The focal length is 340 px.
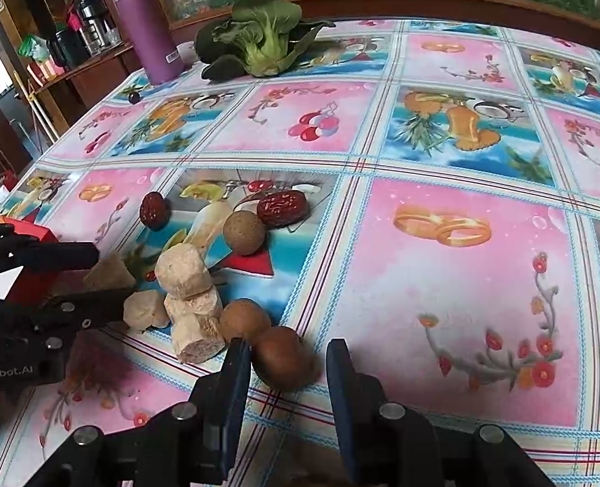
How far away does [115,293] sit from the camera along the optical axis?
0.506 feet

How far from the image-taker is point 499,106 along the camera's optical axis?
0.778 ft

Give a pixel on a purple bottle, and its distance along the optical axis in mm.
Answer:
(138, 23), 370 mm

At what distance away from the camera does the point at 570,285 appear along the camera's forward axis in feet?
0.417

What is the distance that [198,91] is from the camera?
0.368m

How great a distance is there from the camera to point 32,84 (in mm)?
1321

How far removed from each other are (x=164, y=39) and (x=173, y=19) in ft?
3.440

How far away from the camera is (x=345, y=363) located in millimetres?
101

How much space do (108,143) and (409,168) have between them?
0.333m

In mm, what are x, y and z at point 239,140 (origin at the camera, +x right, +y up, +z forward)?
(-48, 85, 262)

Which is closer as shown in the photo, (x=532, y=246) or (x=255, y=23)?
(x=532, y=246)

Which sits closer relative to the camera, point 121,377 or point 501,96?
point 121,377

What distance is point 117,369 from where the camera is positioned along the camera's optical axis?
0.479ft

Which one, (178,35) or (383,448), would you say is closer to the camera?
(383,448)

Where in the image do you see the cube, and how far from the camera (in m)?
(108, 274), 0.164 m

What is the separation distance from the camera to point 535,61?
0.280 metres

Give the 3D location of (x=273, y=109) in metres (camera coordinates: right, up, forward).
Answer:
(-0.023, 0.122, 0.287)

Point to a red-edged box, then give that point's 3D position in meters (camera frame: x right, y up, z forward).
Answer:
(31,286), at (-0.192, -0.028, 0.181)

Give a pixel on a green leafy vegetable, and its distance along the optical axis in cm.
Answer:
(258, 35), 30.7 cm

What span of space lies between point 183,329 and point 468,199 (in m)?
0.164

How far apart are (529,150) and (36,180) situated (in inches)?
20.47
